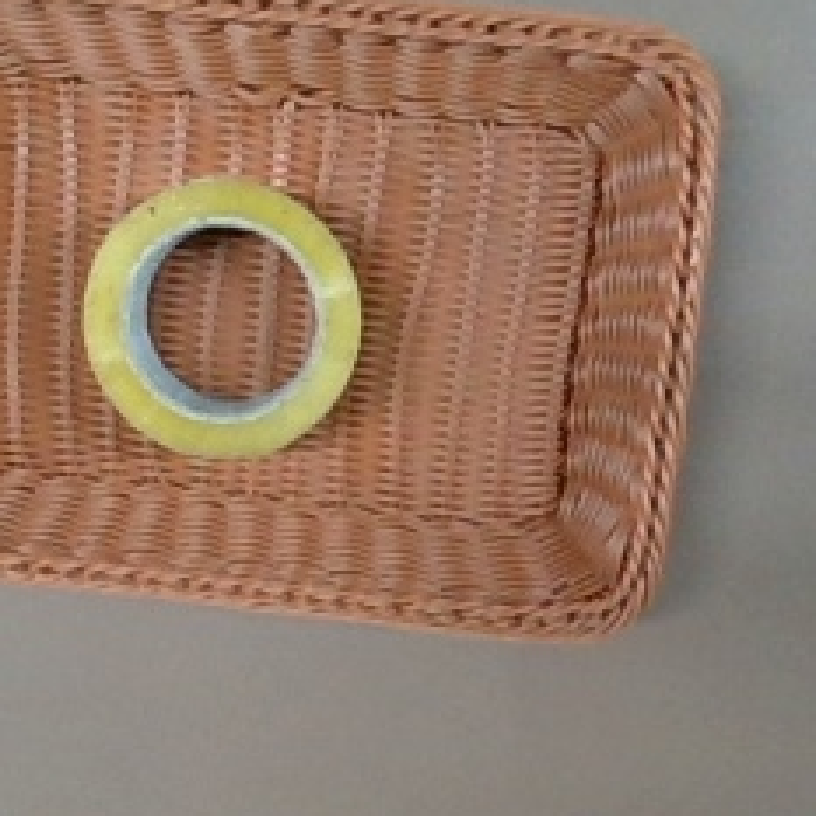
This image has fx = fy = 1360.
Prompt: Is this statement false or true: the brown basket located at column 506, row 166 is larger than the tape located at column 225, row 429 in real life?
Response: true

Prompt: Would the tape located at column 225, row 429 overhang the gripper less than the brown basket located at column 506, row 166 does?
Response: yes

